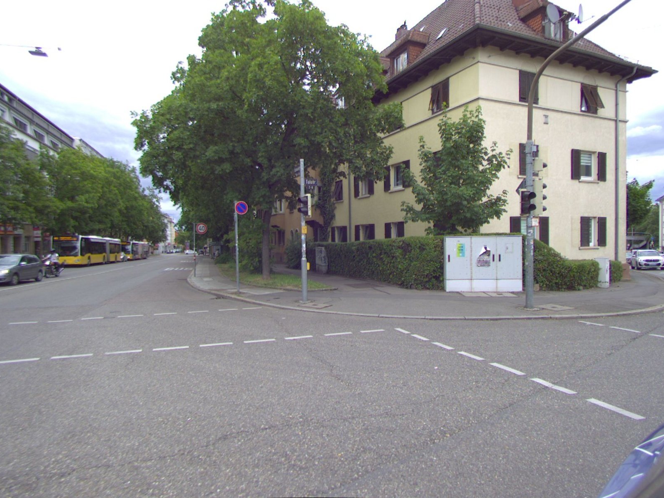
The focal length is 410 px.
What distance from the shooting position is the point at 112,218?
57.0m

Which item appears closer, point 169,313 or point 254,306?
point 169,313

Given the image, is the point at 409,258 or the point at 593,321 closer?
the point at 593,321

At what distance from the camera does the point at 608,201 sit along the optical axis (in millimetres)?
19471

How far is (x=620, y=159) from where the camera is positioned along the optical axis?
1974cm

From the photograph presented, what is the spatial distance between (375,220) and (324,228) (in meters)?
6.64

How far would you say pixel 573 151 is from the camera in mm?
18367

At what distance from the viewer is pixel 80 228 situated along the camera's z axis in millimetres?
50901

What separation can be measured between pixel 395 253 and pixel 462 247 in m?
2.41

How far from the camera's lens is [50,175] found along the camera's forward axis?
148ft

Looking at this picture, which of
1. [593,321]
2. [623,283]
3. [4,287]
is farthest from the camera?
[4,287]

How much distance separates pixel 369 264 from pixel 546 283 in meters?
6.55

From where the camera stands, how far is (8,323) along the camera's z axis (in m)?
9.02

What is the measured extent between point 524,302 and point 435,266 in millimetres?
3111

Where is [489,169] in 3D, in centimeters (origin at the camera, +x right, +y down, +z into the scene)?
(517, -253, 1374)

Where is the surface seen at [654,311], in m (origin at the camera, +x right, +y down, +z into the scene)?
(7.66, 1.41, 10.08)

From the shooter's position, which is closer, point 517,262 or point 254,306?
point 254,306

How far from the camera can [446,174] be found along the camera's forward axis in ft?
43.1

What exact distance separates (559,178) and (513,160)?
106 inches

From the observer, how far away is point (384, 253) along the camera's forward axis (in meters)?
15.4

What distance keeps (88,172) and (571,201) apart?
161ft

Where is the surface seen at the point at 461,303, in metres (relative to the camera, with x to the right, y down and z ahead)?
(3.28, 1.33, 10.60)

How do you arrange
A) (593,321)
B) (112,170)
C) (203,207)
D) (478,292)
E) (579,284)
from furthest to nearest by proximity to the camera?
(112,170) > (203,207) > (579,284) > (478,292) > (593,321)
